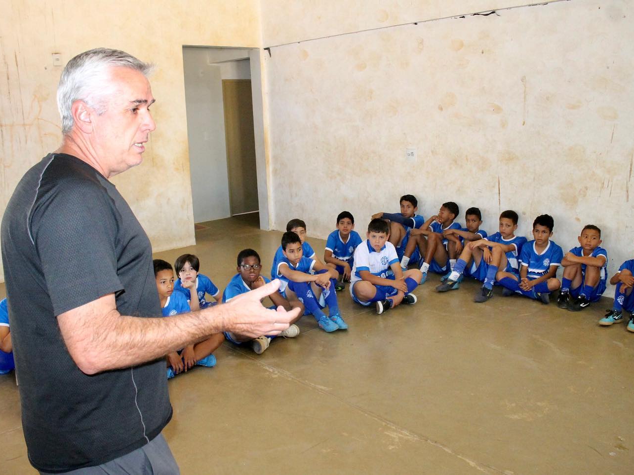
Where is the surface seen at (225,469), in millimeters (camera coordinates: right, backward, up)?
(-446, -2796, -1131)

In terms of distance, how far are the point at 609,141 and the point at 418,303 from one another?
2149 millimetres

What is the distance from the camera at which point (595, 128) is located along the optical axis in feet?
16.3

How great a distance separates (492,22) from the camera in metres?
5.51

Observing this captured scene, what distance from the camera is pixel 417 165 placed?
21.1 ft

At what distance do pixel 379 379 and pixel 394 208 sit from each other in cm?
335

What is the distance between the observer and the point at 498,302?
510 cm

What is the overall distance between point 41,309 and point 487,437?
2432 mm

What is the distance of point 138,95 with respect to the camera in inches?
54.8

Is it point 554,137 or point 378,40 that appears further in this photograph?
point 378,40

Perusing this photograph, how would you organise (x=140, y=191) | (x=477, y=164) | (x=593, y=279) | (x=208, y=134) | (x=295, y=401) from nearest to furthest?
1. (x=295, y=401)
2. (x=593, y=279)
3. (x=477, y=164)
4. (x=140, y=191)
5. (x=208, y=134)

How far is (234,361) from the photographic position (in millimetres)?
4090

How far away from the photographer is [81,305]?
1173mm

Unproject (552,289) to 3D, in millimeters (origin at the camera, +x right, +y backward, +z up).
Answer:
(2077, -5046, -462)

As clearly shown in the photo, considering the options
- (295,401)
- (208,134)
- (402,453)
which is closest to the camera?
(402,453)

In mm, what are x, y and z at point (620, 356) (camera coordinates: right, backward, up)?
(2075, -3900, -812)

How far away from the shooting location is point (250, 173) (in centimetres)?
977

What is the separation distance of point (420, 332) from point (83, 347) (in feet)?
11.8

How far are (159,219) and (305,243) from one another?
2.91m

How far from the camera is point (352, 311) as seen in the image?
5.05 metres

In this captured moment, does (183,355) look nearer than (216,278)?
Yes

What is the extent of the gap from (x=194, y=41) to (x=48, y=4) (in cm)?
173

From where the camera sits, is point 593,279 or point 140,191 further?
point 140,191
